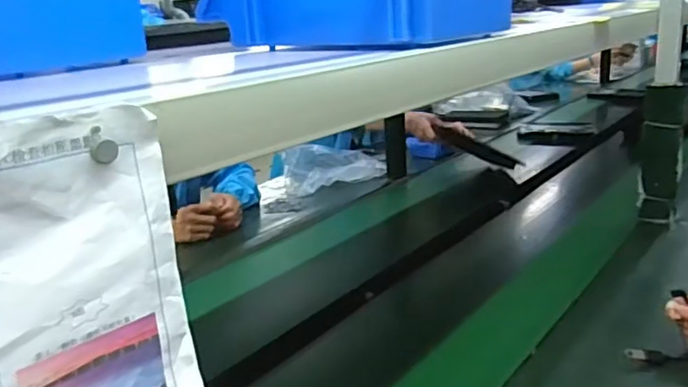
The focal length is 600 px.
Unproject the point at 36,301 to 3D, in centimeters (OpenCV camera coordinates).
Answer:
(-14.6, 5.1, 29.0)

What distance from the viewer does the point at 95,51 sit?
62.3cm

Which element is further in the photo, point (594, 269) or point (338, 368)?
point (594, 269)

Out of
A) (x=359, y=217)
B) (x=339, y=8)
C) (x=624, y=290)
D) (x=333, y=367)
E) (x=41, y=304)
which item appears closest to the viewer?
(x=41, y=304)

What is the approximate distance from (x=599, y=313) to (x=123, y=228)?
0.862 m

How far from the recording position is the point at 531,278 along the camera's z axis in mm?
1140

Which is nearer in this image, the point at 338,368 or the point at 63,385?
the point at 63,385

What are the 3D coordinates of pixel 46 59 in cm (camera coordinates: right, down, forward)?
(-29.1, -13.2, 58.2)

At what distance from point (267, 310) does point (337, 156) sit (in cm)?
64.3

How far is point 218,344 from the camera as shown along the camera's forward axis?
3.897 feet

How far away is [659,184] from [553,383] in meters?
0.687

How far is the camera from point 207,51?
0.742 metres

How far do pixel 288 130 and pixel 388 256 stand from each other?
3.508ft

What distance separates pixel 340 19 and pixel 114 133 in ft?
1.337

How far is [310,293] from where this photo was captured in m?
1.327

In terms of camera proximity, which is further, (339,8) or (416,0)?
(339,8)

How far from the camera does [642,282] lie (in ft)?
3.726

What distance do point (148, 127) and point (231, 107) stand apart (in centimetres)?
8.6

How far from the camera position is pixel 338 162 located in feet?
5.785

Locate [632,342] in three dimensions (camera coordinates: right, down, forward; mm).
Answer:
(435, 224, 911)

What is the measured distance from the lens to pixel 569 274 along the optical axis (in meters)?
1.115

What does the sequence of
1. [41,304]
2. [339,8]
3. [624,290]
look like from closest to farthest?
[41,304] < [339,8] < [624,290]

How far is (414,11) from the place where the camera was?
54.3cm
